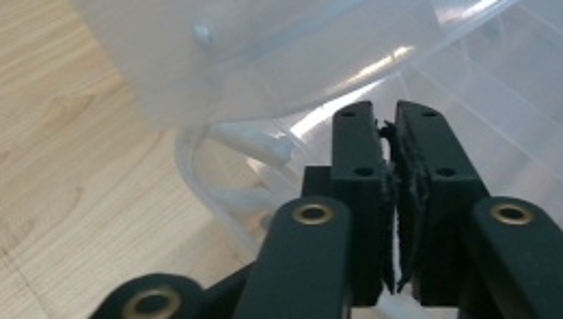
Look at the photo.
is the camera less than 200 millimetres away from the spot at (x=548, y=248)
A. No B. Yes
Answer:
B
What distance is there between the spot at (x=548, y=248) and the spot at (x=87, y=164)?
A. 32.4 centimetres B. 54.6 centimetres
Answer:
A
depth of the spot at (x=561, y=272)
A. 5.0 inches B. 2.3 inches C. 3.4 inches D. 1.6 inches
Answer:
B
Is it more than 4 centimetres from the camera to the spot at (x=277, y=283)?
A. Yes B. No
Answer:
A
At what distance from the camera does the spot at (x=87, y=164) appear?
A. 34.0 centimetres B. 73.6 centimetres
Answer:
A
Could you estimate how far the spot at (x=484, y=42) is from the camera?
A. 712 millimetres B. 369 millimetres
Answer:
B
